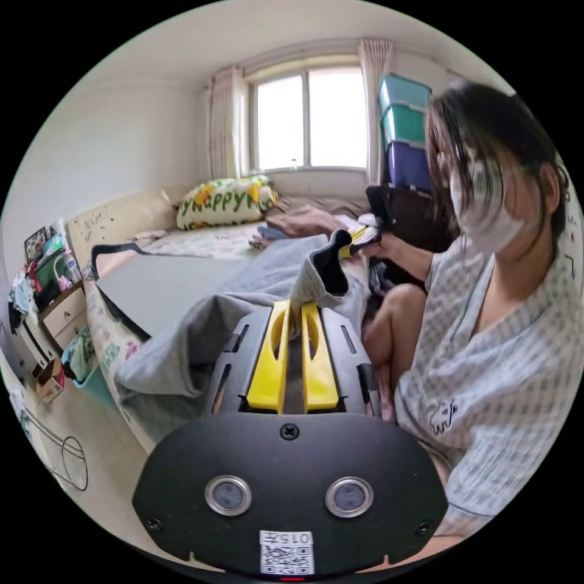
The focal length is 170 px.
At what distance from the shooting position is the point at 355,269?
654mm

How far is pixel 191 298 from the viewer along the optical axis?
435mm

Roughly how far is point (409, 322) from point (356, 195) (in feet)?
5.12

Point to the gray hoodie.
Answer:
(243, 292)

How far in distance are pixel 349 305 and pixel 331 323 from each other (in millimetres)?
315

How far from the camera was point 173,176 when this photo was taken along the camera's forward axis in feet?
5.28

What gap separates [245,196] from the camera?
4.453 ft

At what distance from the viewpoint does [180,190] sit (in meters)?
1.77

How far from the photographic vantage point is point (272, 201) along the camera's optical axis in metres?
1.51

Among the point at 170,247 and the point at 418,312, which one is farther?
the point at 170,247

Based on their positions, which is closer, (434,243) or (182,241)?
(434,243)

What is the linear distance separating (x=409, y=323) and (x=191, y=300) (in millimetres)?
622

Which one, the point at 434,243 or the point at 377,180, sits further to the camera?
the point at 377,180

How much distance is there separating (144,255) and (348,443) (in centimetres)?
153.9

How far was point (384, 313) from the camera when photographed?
1.624 ft

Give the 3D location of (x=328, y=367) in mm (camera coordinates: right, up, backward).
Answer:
(16, -32, -75)

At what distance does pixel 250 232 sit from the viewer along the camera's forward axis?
1163 mm

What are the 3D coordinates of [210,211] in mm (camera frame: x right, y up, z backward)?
(-827, 851, -1439)
